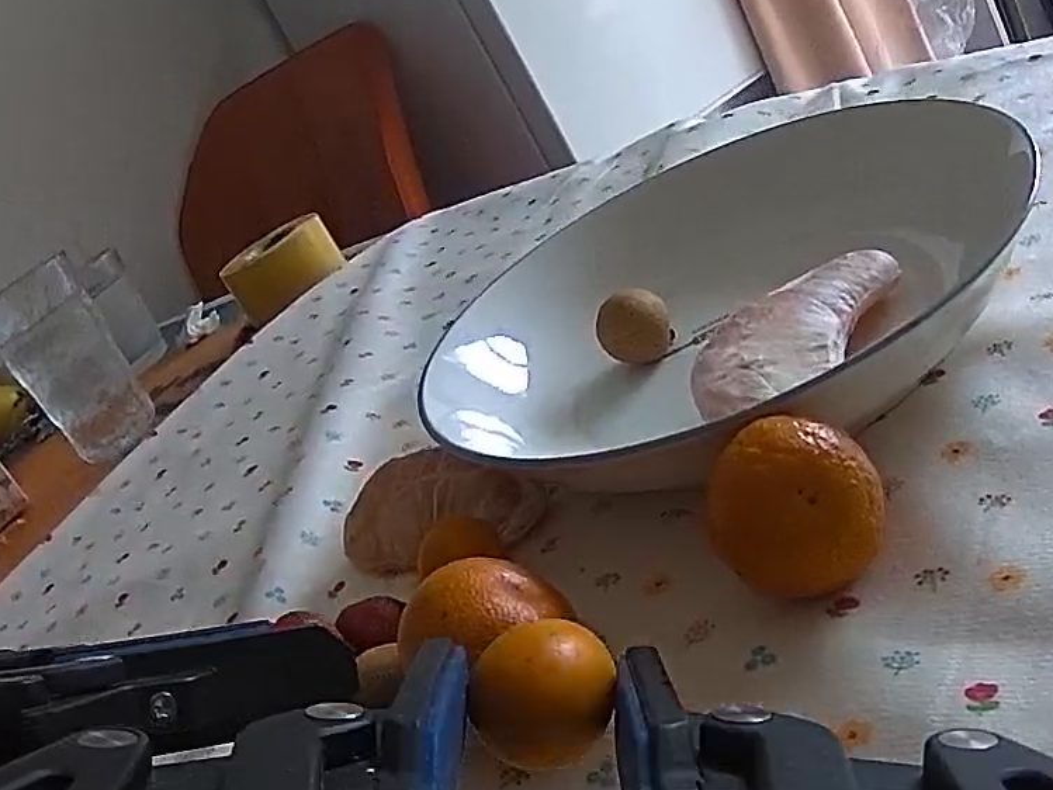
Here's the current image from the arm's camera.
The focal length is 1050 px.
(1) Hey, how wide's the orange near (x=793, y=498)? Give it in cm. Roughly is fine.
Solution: around 4 cm
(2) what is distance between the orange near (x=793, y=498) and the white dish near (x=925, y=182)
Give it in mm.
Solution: around 161 mm
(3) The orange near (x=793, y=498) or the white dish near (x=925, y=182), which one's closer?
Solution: the orange
